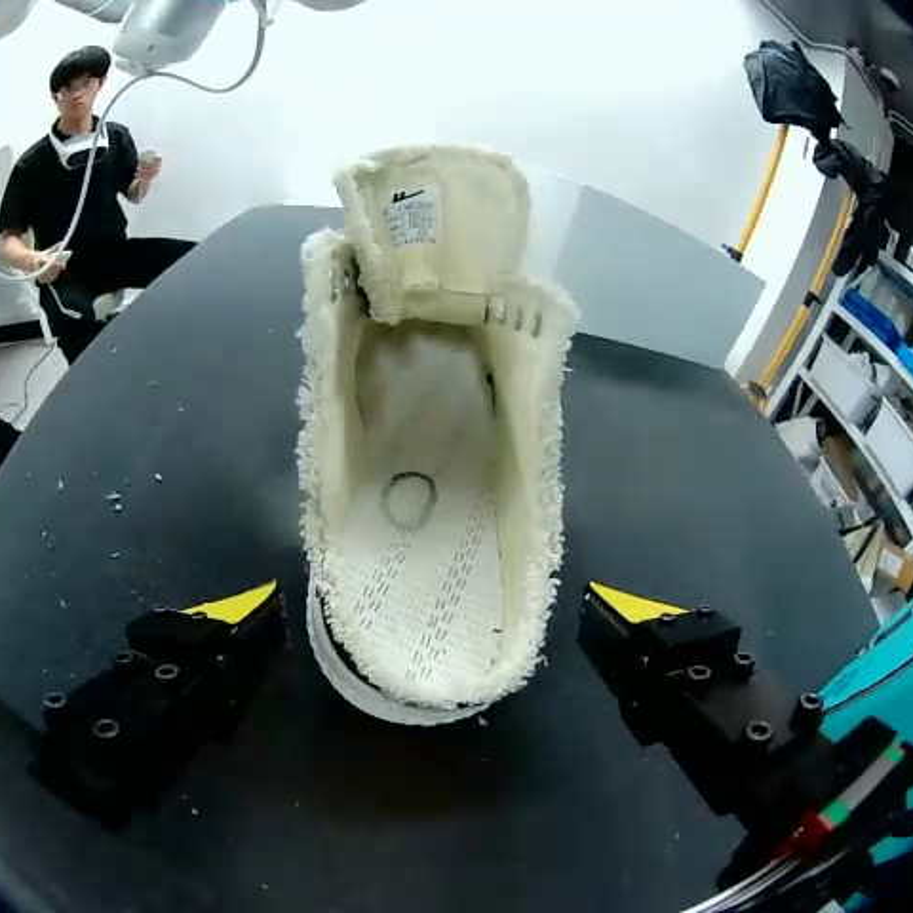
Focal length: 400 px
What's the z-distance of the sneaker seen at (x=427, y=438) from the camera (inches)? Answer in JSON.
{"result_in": 7.7}
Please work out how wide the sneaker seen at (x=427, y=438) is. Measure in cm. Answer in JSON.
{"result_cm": 7.7}
